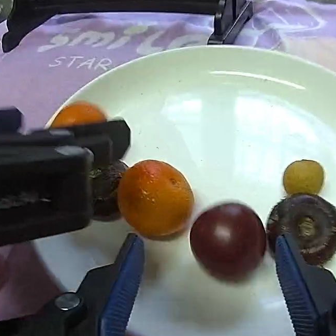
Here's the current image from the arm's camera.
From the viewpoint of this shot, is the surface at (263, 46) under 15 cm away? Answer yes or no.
no
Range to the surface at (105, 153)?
12.2 cm
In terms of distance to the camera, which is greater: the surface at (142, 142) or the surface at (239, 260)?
the surface at (142, 142)
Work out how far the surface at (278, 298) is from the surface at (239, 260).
3.6 cm
